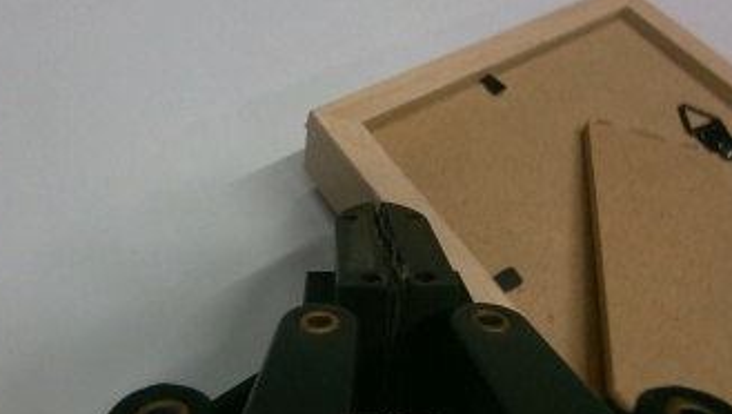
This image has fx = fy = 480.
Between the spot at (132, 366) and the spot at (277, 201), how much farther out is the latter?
2.9 centimetres
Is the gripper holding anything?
No, its jaws are closed with nothing visible held between them.
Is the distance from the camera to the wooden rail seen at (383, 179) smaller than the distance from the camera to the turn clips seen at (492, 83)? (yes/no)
Yes
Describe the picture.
A black gripper with closed jaws is in front of the back of a light wooden picture frame lying on a pale surface.
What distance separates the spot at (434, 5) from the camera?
19.4 centimetres
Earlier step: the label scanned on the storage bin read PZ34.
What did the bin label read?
PZ34
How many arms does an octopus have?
An octopus has eight arms.
